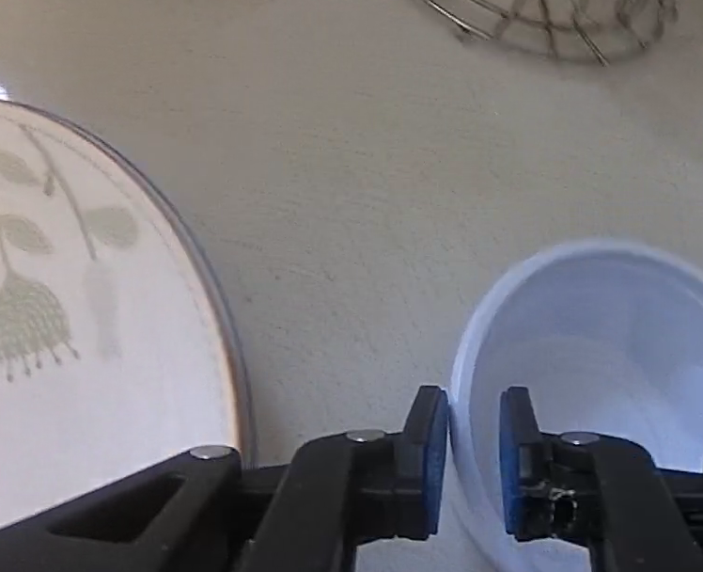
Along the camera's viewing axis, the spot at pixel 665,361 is 21 centimeters out.
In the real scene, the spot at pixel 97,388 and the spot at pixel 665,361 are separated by 17 centimeters, point to point.
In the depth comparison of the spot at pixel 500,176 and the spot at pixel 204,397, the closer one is the spot at pixel 204,397.
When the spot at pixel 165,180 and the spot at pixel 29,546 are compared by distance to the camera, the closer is the spot at pixel 29,546.
